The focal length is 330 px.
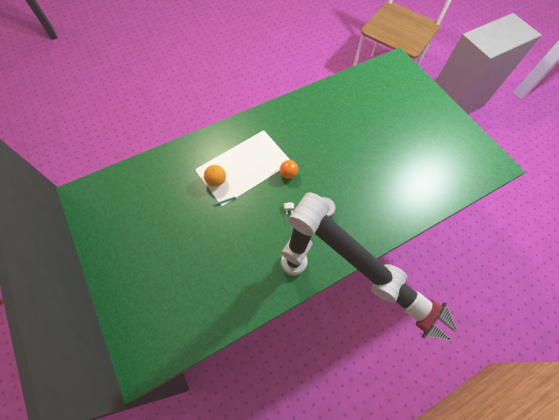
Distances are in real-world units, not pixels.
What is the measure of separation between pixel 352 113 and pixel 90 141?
1928 millimetres

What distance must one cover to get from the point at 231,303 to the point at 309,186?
530mm

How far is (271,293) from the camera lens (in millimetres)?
1131

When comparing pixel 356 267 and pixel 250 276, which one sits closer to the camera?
pixel 356 267

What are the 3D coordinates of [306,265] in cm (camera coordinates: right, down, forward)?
(9.2, 19.1, 114.2)

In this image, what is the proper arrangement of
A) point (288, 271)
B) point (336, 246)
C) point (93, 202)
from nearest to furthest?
point (336, 246), point (288, 271), point (93, 202)

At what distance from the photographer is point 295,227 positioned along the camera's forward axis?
79.2 centimetres

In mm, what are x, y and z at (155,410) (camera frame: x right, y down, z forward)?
(-634, 1028, 1697)

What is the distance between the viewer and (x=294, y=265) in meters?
1.11

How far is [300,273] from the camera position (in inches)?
45.13

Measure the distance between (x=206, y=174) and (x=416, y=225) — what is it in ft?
2.67

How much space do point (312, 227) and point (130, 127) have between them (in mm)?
2178

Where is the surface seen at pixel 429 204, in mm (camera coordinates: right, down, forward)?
(585, -22, 1292)

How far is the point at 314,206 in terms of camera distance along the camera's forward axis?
756mm

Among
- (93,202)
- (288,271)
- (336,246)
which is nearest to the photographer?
(336,246)

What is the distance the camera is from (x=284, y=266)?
1.14 meters

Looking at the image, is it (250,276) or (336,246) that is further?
(250,276)

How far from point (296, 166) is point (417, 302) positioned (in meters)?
0.66

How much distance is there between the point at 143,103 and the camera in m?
2.56

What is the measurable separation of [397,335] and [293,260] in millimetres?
1207

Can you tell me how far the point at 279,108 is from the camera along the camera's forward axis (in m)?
1.48

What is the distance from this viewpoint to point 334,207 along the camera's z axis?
1236mm
